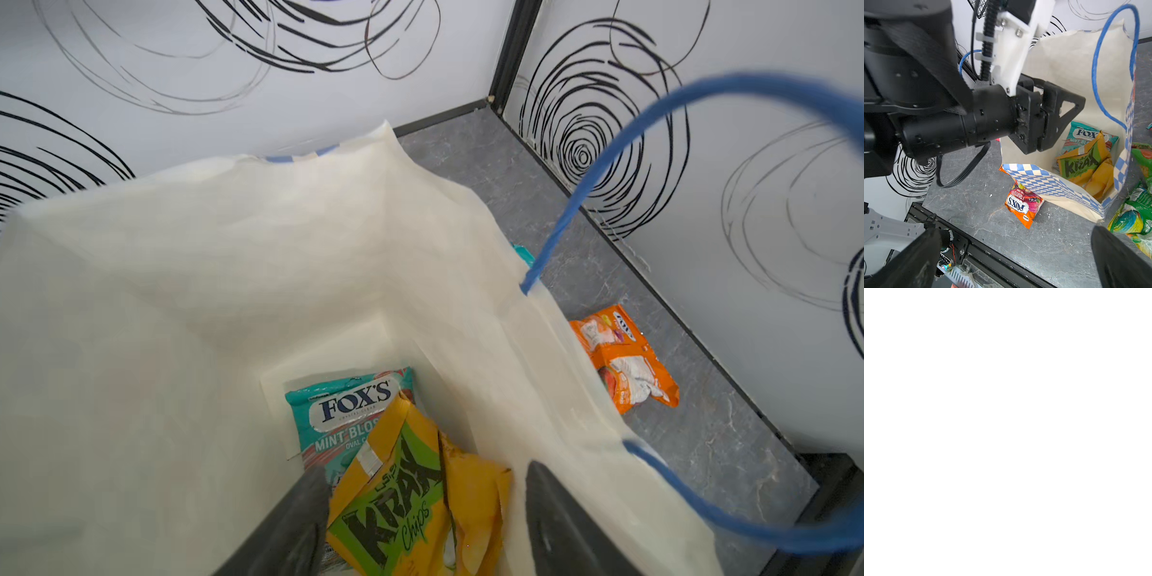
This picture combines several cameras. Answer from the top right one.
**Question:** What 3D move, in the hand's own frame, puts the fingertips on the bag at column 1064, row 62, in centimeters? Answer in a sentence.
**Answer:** The arm brings its fingertips to the bag at column 1064, row 62 by translating the gripper 11.6 cm right, 7.5 cm up and 33.7 cm forward.

